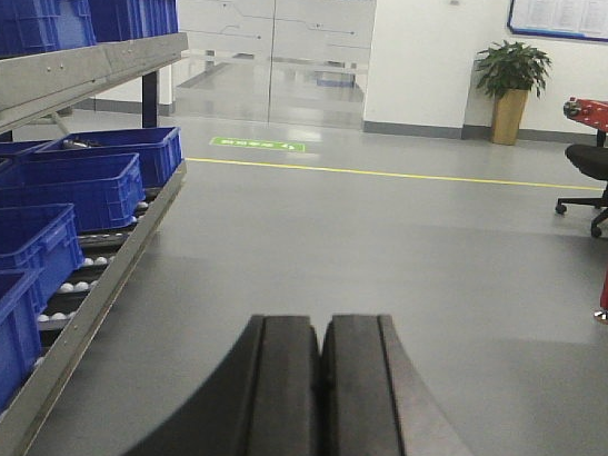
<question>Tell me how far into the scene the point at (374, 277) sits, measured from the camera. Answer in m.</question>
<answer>2.291 metres.</answer>
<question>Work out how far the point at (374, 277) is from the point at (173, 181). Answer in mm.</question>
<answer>909 millimetres.</answer>
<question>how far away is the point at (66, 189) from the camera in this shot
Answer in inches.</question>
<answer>64.9 inches.</answer>
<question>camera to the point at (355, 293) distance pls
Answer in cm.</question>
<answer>215.3 centimetres.</answer>
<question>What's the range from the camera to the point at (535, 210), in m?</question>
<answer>3.277 metres.</answer>
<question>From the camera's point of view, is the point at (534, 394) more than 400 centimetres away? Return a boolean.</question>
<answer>False</answer>
